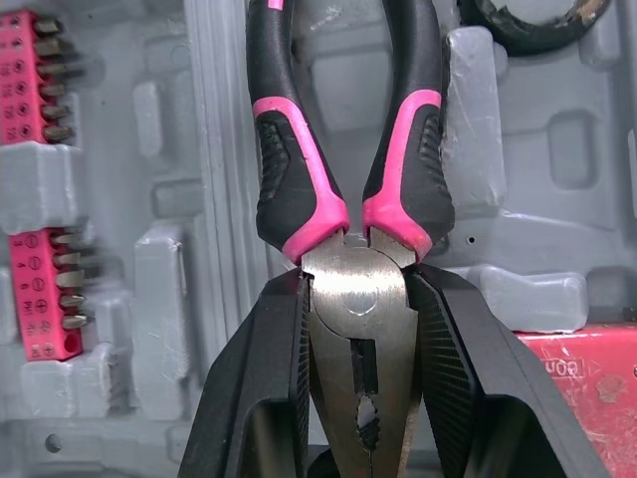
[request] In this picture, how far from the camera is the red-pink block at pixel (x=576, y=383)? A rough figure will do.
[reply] The camera is 11cm from the red-pink block at pixel (x=576, y=383).
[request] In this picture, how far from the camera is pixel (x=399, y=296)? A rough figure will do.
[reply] The camera is 9cm from pixel (x=399, y=296).
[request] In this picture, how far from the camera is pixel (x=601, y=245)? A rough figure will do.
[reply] The camera is 12cm from pixel (x=601, y=245).
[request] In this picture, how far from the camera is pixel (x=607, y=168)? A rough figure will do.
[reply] The camera is 12cm from pixel (x=607, y=168).
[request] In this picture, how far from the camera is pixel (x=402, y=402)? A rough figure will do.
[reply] The camera is 8cm from pixel (x=402, y=402).
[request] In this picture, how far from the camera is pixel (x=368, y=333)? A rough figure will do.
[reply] The camera is 8cm from pixel (x=368, y=333).
